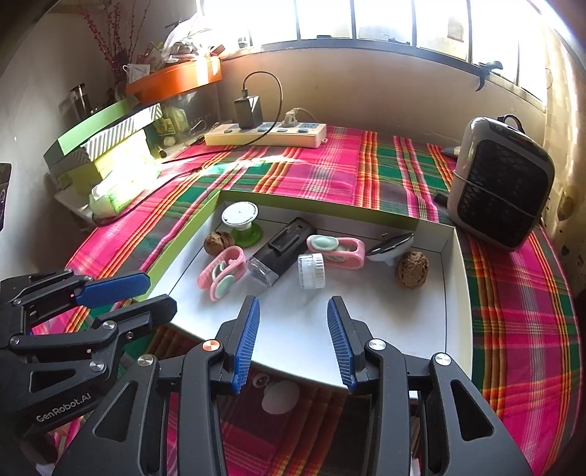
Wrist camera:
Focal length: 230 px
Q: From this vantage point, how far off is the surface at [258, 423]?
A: Roughly 4.4 inches from the viewpoint.
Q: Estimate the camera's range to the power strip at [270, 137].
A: Estimated at 15.2 inches.
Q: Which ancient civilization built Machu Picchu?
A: The Inca
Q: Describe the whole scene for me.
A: A table by a window is covered with a bright plaid cloth, and a shallow box holding an assortment of small objects sits in the middle. Black gripper parts with blue fingers reach in from the left and the bottom. Around the box are a dark mesh-fronted device, some cables and a few stacked boxes.
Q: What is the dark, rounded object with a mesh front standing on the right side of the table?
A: It looks like a portable speaker.
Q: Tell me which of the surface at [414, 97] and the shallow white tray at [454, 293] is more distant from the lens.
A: The surface at [414, 97] is farther.
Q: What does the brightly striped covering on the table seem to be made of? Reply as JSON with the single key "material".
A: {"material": "fabric"}
